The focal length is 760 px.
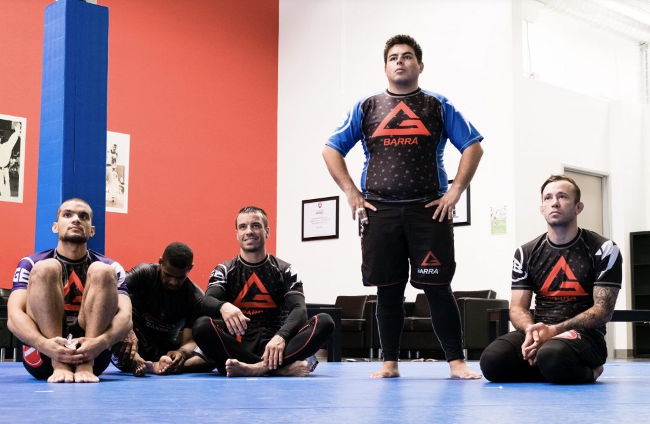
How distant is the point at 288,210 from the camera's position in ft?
35.6

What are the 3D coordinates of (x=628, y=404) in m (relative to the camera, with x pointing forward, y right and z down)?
(2.06, 0.82, 0.52)

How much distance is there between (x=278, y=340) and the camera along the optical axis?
343 centimetres

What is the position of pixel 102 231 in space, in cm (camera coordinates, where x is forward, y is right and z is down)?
(414, -121, 11)

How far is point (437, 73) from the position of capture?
370 inches

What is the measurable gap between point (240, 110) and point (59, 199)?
6731 millimetres

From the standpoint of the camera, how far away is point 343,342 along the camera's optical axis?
29.4 feet

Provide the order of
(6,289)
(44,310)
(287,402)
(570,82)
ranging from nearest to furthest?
1. (287,402)
2. (44,310)
3. (6,289)
4. (570,82)

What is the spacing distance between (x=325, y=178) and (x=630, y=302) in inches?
165

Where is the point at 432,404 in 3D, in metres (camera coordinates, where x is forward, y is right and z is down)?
(2.04, 0.29, 0.52)

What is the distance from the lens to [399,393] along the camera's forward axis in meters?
2.41

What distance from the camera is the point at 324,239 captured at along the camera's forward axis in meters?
10.4

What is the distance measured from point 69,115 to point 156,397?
2.31 meters

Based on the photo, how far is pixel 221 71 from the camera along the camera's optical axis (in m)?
10.4

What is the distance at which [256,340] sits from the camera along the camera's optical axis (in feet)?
11.9

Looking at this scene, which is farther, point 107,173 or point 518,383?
point 107,173

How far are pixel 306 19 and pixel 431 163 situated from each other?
26.8 ft

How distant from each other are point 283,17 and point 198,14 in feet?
4.90

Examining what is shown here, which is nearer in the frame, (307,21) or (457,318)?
(457,318)

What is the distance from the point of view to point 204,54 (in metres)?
10.2

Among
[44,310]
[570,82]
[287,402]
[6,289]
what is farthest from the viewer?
[570,82]

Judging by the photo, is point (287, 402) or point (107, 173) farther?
point (107, 173)

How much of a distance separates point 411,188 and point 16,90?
21.8 ft
